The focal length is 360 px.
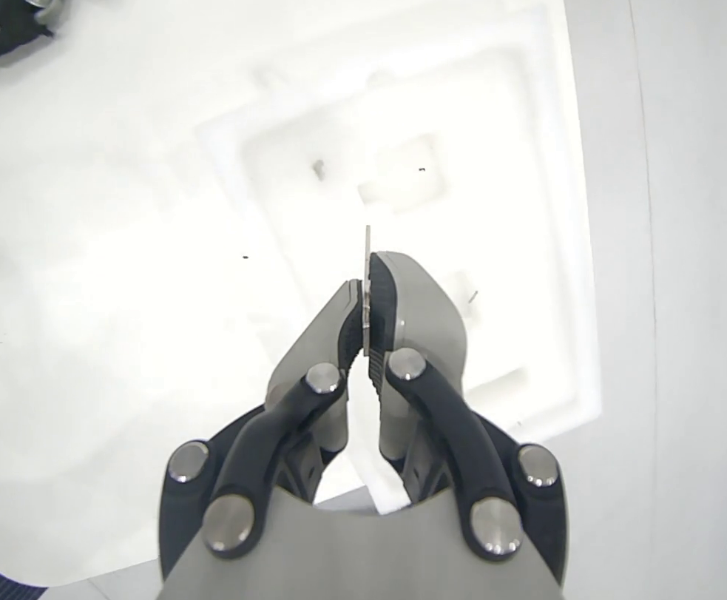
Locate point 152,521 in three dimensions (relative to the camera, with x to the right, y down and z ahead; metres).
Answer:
(-0.176, 0.184, 0.297)

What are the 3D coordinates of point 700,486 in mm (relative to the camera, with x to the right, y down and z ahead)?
(1472, 826, 1434)

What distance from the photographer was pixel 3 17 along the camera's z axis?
6.44 inches

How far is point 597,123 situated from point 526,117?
88.4 cm

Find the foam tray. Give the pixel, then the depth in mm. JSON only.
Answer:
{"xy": [552, 200], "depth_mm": 216}

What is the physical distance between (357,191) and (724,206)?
1.417 m

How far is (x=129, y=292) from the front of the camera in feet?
0.774

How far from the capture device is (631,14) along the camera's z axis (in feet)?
2.534

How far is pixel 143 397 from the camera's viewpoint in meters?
0.262

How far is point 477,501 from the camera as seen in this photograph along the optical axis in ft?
0.198

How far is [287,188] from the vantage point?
9.01 inches

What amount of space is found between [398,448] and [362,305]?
44 mm

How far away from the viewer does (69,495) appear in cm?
27.9

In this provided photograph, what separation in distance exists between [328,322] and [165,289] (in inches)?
7.18

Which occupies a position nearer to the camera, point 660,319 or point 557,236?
point 557,236

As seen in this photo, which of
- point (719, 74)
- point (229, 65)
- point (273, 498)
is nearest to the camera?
point (273, 498)

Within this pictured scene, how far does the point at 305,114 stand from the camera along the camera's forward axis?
216mm
